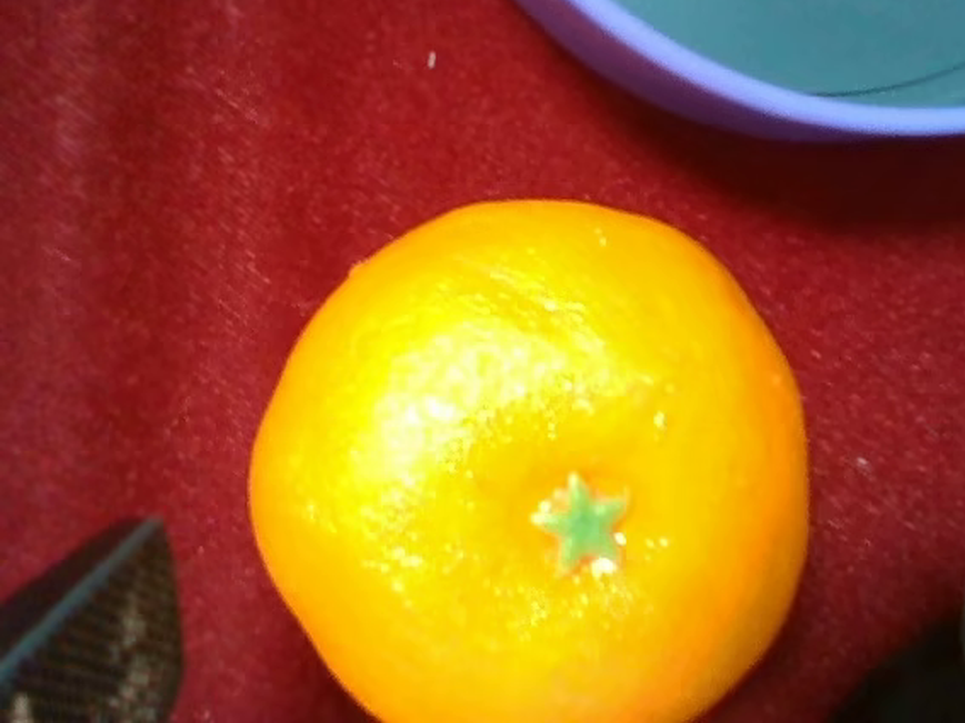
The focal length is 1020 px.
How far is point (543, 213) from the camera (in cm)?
13.3
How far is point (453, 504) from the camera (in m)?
0.116
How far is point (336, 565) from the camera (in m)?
0.118
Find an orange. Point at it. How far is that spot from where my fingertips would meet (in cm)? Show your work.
Where the fingertips would meet: pixel (581, 584), depth ≈ 12.0 cm
Orange: pixel (531, 492), depth ≈ 11.7 cm
Ahead = object depth − fingertip depth = 11.7 − 12.0 = -0.3 cm
Right of the fingertips ≈ -0.6 cm
Down from the fingertips ≈ -1.1 cm
Total distance = √(ahead² + right² + down²) = √((-0.3)² + (-0.6)² + (-1.1)²) = 1.3 cm
